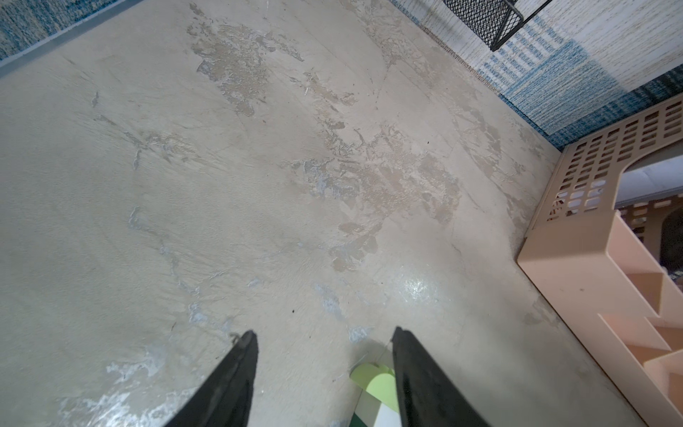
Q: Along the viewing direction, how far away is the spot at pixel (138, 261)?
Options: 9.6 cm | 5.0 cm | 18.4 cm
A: 18.4 cm
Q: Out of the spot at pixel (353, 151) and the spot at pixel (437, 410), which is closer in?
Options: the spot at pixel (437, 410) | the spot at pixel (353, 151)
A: the spot at pixel (437, 410)
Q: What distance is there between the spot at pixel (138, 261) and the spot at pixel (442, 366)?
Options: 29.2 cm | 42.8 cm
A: 29.2 cm
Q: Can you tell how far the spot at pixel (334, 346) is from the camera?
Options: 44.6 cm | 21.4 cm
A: 21.4 cm
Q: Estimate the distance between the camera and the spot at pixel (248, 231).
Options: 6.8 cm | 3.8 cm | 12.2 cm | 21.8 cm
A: 21.8 cm
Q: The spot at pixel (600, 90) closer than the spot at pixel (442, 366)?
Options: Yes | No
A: No
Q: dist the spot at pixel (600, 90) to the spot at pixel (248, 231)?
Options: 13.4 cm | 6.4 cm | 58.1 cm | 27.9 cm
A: 58.1 cm
